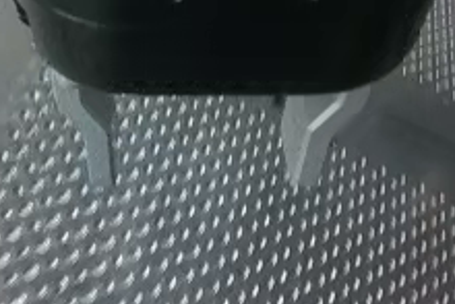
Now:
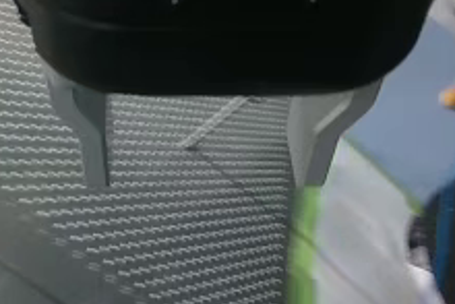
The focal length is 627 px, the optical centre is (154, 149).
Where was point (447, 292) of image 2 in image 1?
out of view
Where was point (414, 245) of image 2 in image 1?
out of view
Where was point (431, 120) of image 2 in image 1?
out of view
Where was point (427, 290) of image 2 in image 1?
out of view
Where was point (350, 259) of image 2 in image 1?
out of view
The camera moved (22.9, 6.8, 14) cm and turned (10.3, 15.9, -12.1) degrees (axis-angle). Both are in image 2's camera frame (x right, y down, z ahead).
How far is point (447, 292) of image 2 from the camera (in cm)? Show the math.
Match in image 1: out of view, so can't triangulate
Depth ≈ 107.5 cm
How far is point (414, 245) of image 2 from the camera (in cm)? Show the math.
Match in image 1: out of view, so can't triangulate
Depth ≈ 117.9 cm
